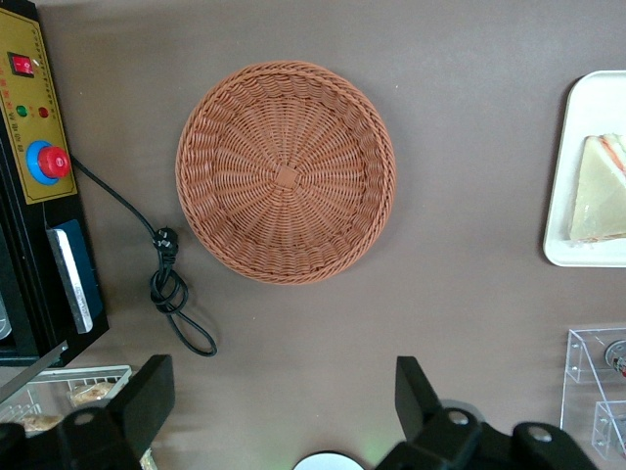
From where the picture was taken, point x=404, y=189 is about 548 millimetres away.
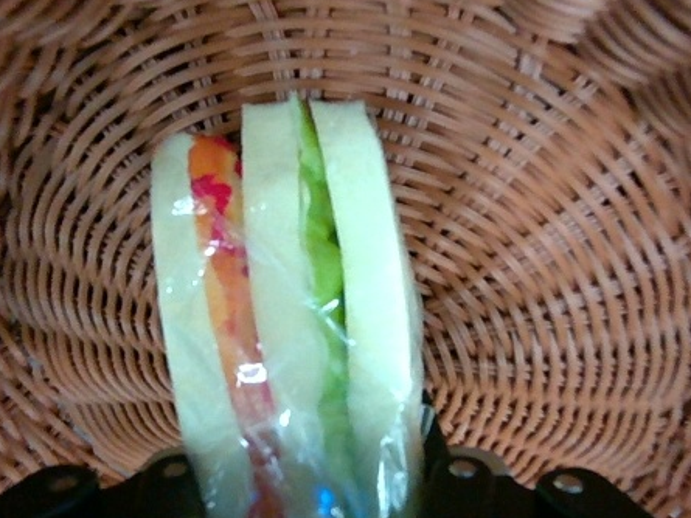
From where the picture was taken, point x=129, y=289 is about 188 millimetres away.
